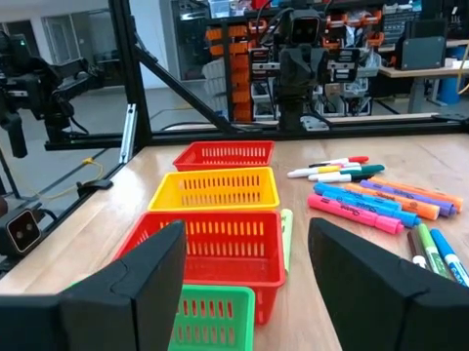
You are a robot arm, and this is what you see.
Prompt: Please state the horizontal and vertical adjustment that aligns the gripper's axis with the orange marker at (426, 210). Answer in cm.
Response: 25 cm to the right and 12 cm down

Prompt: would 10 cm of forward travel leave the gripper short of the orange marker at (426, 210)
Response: Yes

